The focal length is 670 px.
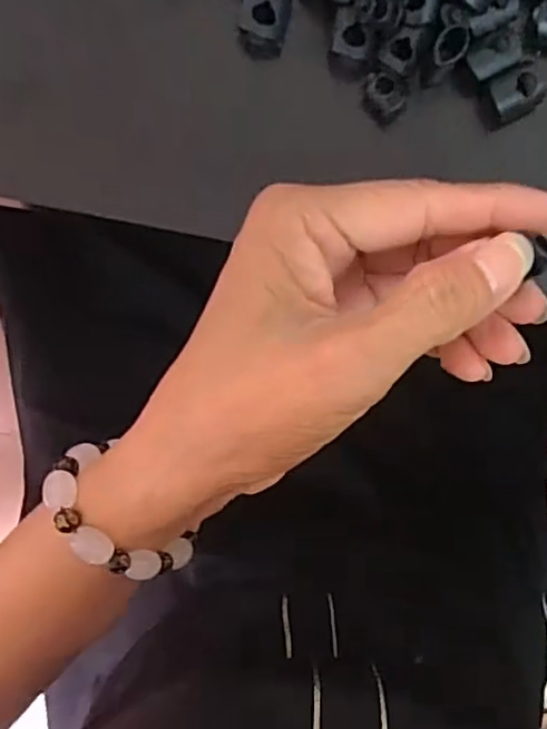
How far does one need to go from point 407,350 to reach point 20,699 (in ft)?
0.78

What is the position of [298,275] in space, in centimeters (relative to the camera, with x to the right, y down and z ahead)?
(0.7, -2.5, 19.3)

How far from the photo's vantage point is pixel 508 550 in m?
0.44

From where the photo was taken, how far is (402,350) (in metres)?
0.18

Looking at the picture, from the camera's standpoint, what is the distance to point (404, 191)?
19.4 centimetres

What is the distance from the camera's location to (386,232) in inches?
7.69

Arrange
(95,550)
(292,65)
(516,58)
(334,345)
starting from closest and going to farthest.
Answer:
(334,345), (95,550), (516,58), (292,65)

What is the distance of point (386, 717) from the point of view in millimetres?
219

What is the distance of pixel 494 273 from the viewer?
0.19m

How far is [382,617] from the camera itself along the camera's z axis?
0.33 meters

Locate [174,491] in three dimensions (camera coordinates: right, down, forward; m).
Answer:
(-0.029, 0.037, 0.198)

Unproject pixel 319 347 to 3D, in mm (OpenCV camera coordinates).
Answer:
(12, -4, 179)

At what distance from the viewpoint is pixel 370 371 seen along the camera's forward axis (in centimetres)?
17.9

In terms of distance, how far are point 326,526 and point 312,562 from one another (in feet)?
0.07

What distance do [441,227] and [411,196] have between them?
13 mm

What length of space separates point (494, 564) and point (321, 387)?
30.1 cm

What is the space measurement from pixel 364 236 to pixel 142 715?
8.88 inches

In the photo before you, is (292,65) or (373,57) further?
(292,65)

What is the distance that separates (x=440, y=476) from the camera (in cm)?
42.3

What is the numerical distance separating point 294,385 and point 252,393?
12mm

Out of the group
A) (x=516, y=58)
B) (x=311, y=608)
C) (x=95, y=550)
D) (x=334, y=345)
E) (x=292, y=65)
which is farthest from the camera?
(x=311, y=608)

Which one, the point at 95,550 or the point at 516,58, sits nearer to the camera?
the point at 95,550

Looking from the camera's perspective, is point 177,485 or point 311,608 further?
point 311,608
